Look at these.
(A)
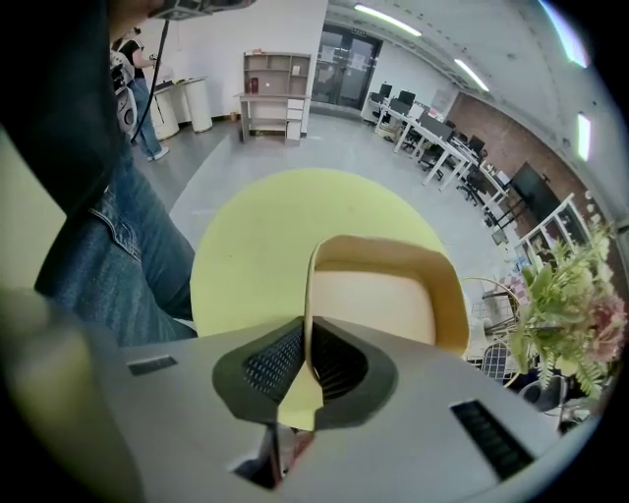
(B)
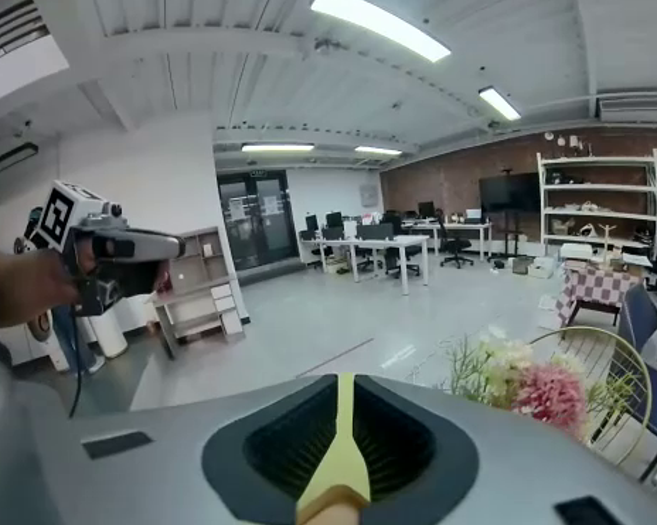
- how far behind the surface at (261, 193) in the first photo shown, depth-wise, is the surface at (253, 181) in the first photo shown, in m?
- 1.124 m.
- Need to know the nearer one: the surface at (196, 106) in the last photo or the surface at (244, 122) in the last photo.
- The surface at (196, 106) in the last photo.
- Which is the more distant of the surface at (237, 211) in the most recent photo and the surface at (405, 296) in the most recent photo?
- The surface at (237, 211) in the most recent photo.
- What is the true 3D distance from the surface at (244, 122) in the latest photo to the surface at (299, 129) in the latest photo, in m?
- 1.028 m.
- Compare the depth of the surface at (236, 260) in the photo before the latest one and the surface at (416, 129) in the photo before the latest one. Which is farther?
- The surface at (416, 129) in the photo before the latest one.
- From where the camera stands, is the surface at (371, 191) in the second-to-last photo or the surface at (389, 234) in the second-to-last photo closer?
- The surface at (389, 234) in the second-to-last photo.
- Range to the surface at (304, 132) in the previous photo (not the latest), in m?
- 2.164 m.
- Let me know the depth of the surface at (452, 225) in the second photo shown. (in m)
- 4.445 m.
